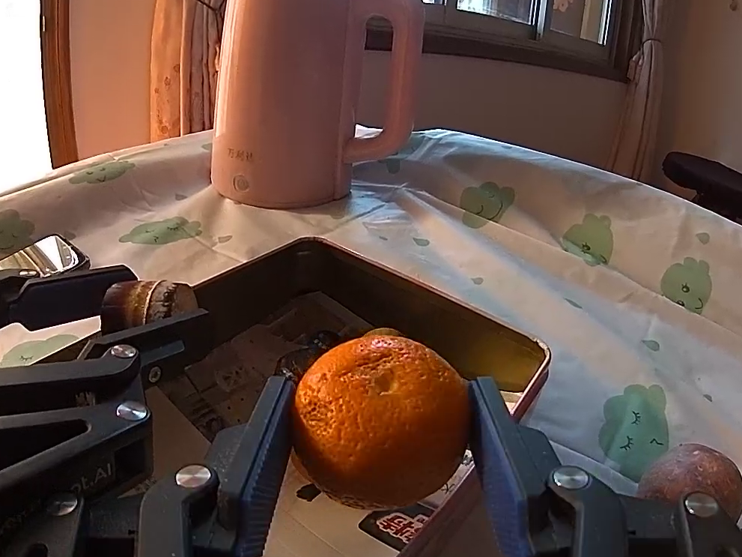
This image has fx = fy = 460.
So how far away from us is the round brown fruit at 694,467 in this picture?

Maybe 132 mm.

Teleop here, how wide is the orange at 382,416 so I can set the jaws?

It measures about 42 mm.

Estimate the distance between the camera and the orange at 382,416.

Roughly 97 mm.

